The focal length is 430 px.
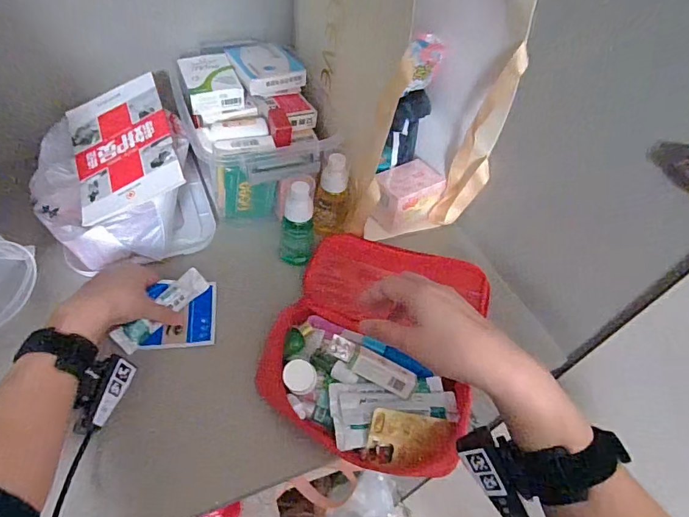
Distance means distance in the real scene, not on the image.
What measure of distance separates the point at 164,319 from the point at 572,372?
51.7cm

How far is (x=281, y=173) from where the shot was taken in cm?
53.8

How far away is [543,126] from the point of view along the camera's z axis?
545 mm

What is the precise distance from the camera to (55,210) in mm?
518

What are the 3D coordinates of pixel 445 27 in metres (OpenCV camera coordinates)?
(0.133, -0.312, 0.596)

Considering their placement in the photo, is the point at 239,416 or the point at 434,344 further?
the point at 239,416

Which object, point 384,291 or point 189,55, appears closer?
point 384,291

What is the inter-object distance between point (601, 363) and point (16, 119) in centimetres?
80.3

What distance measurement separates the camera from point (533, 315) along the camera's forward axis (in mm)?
621

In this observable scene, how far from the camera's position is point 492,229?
0.648 metres

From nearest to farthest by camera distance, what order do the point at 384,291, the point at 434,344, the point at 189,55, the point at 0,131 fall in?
the point at 434,344 < the point at 384,291 < the point at 0,131 < the point at 189,55

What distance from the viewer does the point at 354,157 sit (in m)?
0.569

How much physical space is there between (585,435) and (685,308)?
0.208 m

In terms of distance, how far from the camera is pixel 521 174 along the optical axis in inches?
23.15

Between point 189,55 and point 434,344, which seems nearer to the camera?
point 434,344

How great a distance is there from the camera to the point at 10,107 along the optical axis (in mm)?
519

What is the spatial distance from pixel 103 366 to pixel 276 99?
429 millimetres

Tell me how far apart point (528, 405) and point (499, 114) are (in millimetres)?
370

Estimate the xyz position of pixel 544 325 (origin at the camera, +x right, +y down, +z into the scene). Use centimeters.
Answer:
(26.5, 9.0, 60.8)

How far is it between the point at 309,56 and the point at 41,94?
385 mm

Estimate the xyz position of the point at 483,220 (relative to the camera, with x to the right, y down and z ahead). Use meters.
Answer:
(0.201, -0.056, 0.658)

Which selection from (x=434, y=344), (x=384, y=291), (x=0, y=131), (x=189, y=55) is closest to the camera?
(x=434, y=344)

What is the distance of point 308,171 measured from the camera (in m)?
0.545
